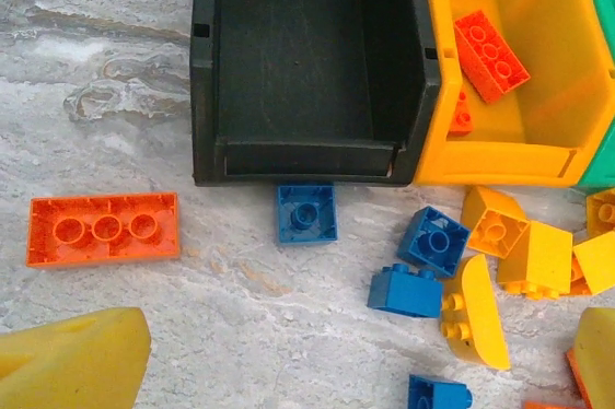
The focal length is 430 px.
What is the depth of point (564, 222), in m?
0.31
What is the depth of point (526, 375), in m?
0.27
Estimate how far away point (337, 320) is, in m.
0.24
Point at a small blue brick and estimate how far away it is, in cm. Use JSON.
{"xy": [439, 400], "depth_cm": 21.7}
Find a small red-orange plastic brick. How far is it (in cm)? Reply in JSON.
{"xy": [77, 231], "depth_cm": 20.6}
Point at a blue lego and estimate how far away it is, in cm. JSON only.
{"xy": [433, 242], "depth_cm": 26.2}
